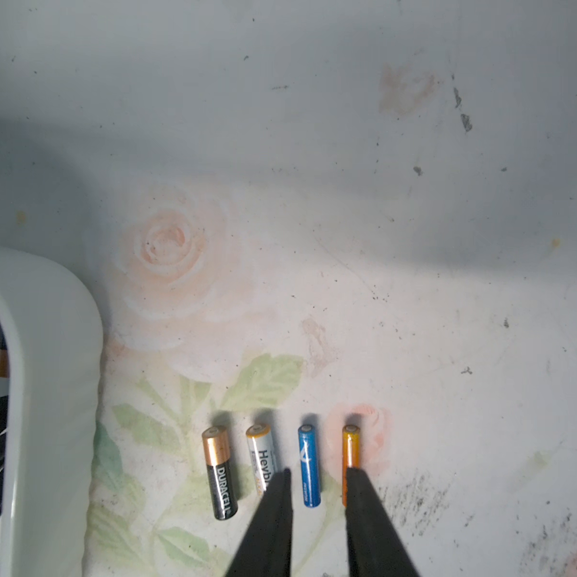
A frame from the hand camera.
Operator: How much farther forward along the gripper's pointing direction is the blue battery at (x=307, y=431) than the fingertips?
[A] 0.011 meters
[B] 0.038 meters
[C] 0.020 meters
[D] 0.070 meters
Robot: [D] 0.070 meters
Operator: Does the yellow battery at (x=349, y=431) appear on the left or right relative to the tool tip?
[A] right
[B] left
Robot: [A] right
Operator: Would a 0.2 meters advance of the TCP along its approach vector fall short of the yellow battery at (x=349, y=431)?
[A] Yes
[B] No
Robot: [B] No
